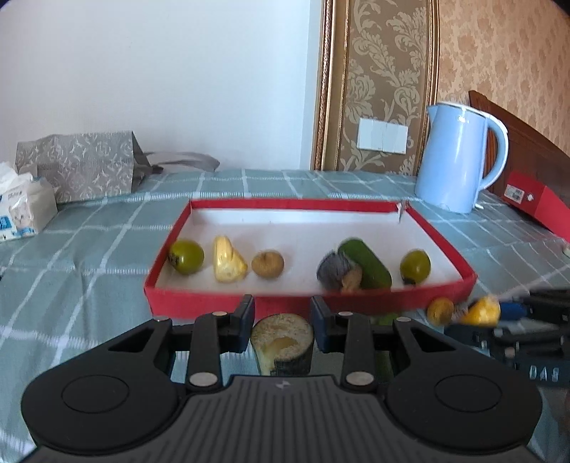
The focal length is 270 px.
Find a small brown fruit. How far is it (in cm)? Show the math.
Pixel: (268, 264)
Endpoints: (251, 264), (284, 264)
Span in the image = 284 − 251 = 33 px
Actual span ≈ 3.0 cm
Depth = focal length × actual span ÷ span in the image = 270 × 3.0 ÷ 33 = 24.5 cm
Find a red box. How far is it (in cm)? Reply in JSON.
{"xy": [169, 301], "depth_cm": 18.9}
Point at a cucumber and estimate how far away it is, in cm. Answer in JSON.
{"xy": [377, 277], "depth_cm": 23.4}
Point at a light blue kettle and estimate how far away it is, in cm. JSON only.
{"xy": [450, 174], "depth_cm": 46.9}
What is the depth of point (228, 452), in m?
0.04
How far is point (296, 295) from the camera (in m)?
0.19
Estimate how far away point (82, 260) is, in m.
0.25
